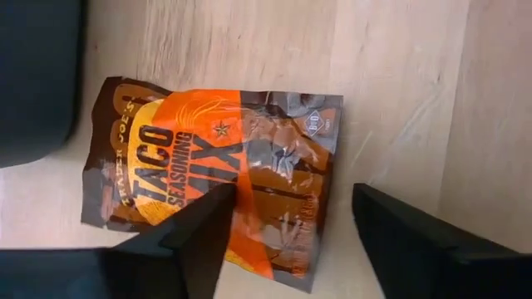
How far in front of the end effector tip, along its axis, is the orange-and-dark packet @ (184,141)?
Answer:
The forward distance from the fingertips along the approach axis to the orange-and-dark packet @ (184,141) is 0.010 m.
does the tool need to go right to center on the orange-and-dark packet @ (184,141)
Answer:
Nope.
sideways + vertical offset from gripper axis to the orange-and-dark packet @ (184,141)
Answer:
To center the orange-and-dark packet @ (184,141) on the tool axis, the gripper moves 0.045 m to the left and 0.021 m up.
